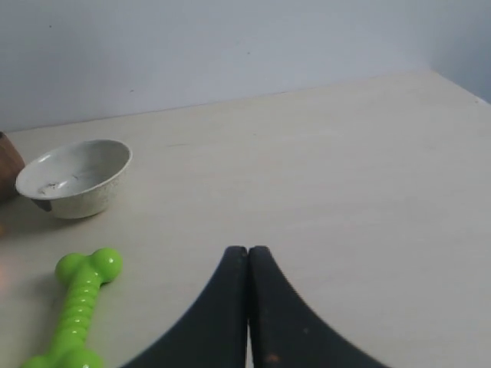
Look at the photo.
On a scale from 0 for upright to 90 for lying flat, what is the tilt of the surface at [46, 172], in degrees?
21°
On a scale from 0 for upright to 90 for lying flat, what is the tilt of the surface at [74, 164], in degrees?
27°
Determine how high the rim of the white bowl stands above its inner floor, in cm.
5cm
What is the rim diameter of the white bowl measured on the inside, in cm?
12cm
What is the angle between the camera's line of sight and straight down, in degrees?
55°
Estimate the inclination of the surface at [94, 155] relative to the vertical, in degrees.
23°
